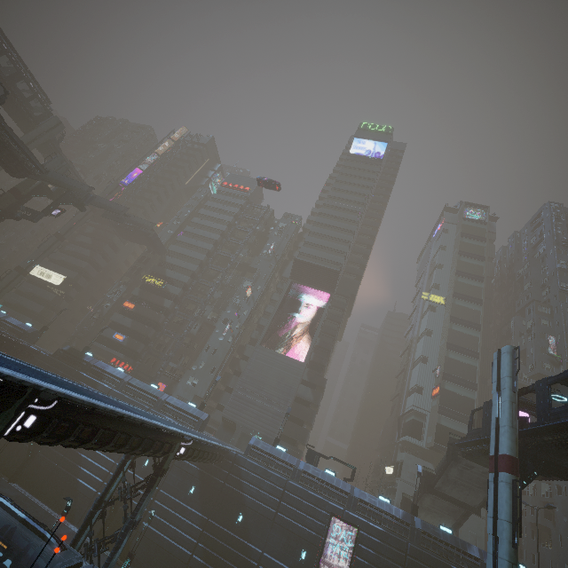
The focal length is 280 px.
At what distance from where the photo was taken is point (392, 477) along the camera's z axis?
49094mm

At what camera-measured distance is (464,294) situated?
59.0m

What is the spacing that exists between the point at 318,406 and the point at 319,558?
21.9m

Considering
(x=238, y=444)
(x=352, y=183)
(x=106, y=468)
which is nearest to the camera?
(x=106, y=468)

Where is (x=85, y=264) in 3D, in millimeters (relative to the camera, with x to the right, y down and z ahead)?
(-44023, -4235, 63031)

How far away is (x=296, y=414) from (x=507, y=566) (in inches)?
1270

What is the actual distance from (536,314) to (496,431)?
47797mm

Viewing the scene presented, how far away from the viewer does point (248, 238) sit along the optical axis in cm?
6334

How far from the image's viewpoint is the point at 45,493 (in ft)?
98.9

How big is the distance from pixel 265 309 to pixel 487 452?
40107 millimetres

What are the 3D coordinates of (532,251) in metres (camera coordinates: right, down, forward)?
(59.94, -7.83, 68.62)

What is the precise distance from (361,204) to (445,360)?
118 ft

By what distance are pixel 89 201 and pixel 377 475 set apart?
7430 centimetres

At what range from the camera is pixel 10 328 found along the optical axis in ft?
138

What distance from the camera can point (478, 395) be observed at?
50500 mm

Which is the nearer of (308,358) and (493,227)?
(308,358)

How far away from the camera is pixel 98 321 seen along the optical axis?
2131 inches

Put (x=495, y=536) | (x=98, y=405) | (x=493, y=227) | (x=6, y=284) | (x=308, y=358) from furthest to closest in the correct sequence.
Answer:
1. (x=493, y=227)
2. (x=6, y=284)
3. (x=308, y=358)
4. (x=495, y=536)
5. (x=98, y=405)

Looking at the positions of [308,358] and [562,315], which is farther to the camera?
[562,315]

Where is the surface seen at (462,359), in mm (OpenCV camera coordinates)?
(32468, 13777, 51562)

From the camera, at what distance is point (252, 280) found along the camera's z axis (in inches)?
2325

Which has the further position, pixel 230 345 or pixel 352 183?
pixel 352 183

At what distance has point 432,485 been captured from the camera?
1220 inches
